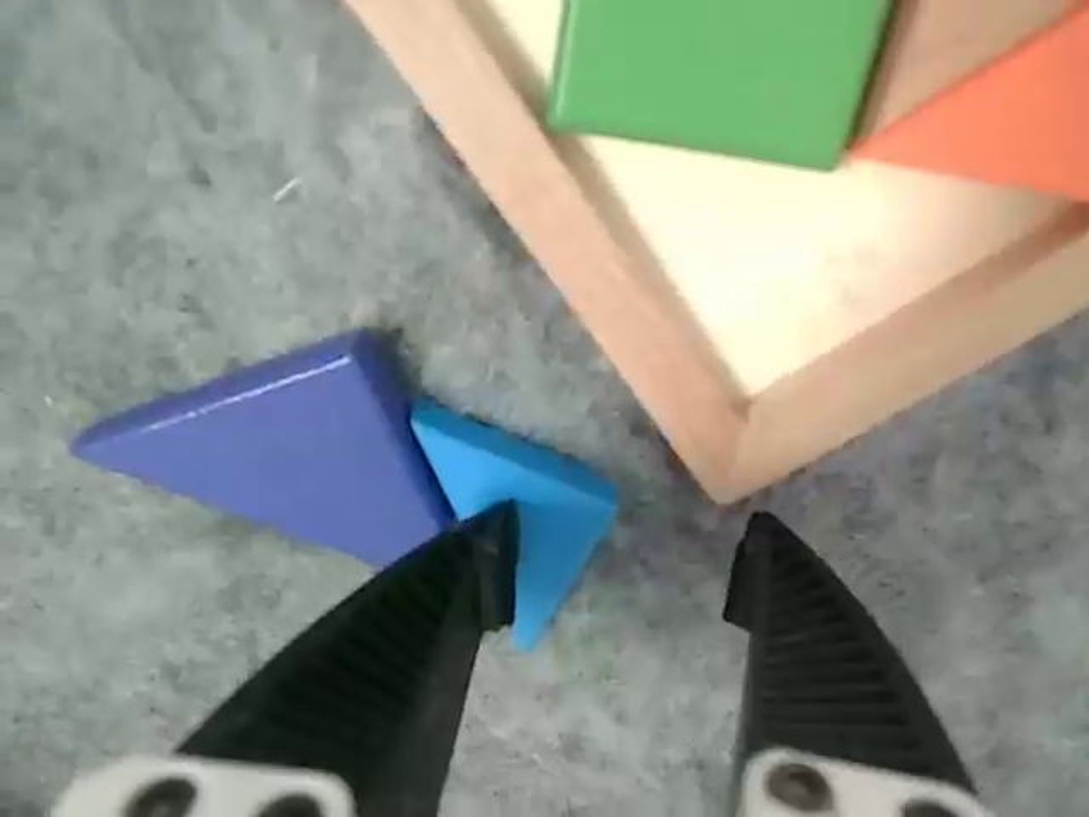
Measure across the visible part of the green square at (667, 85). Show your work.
True size ≈ 3.4 cm
Endpoints: (550, 85), (870, 85)
Size in the image = 870 - 550 = 320 px
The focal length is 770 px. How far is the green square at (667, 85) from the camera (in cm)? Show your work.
Depth = focal length * true size / size in the image = 770 * 3.4 / 320 = 8.2 cm
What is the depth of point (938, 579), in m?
0.129
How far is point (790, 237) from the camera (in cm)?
9.9
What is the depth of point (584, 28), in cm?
8.1
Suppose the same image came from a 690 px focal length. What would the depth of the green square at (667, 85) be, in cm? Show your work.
Depth = focal length * true size / size in the image = 690 * 3.4 / 320 = 7.3 cm
